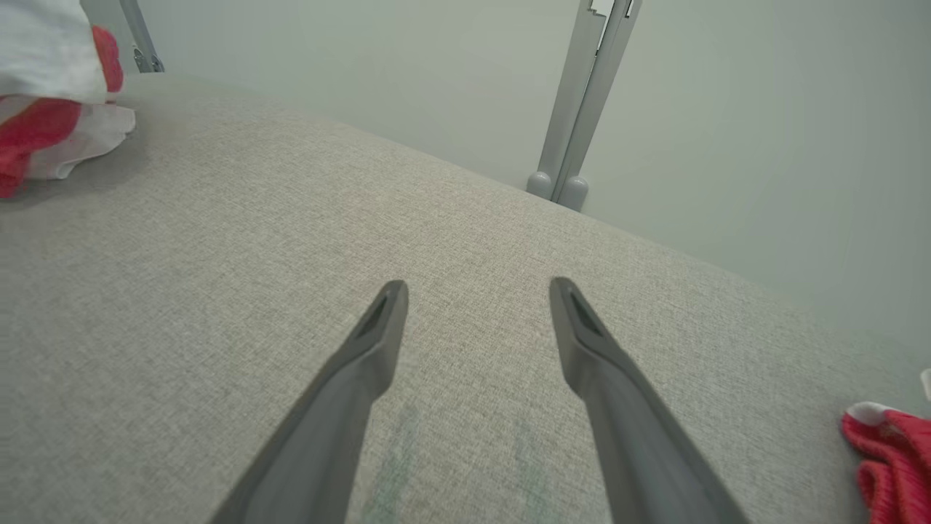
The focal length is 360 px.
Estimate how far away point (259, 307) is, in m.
0.18
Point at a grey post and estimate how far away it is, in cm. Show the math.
Location: (582, 109)
Endpoints: (557, 90), (605, 104)
Apparent size = √((605 − 557)² + (104 − 90)²) = 50 px
Actual size ≈ 7.0 cm
Distance = focal length × actual size ÷ apparent size = 360 × 7.0 ÷ 50 = 50.4 cm
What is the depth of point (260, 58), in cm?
71.2
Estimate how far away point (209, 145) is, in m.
0.29
